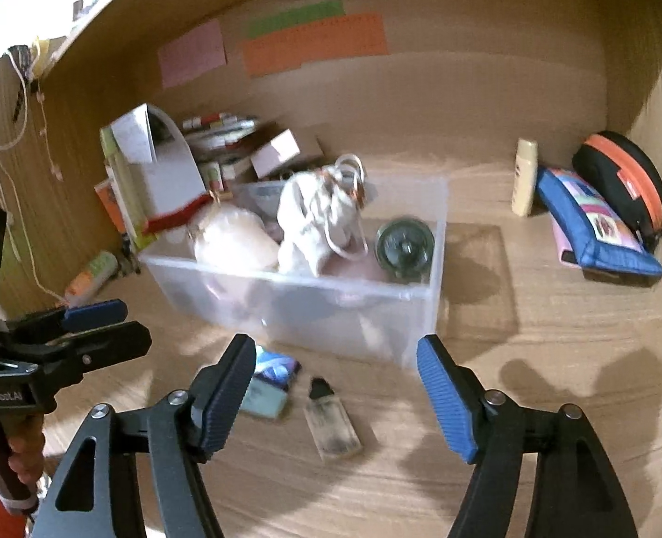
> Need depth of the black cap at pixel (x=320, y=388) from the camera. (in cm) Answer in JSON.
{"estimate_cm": 17.3}
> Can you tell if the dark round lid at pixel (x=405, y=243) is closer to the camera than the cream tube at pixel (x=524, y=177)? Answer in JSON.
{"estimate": true}
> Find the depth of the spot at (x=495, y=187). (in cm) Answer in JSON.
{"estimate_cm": 34.9}
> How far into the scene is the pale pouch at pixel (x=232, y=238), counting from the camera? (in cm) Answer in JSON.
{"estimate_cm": 21.4}
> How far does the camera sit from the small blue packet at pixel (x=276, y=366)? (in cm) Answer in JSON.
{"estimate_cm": 19.5}
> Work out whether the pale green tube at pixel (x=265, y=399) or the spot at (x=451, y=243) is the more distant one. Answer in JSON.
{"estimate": "spot at (x=451, y=243)"}
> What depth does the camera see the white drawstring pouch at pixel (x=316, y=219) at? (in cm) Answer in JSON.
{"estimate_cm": 19.0}
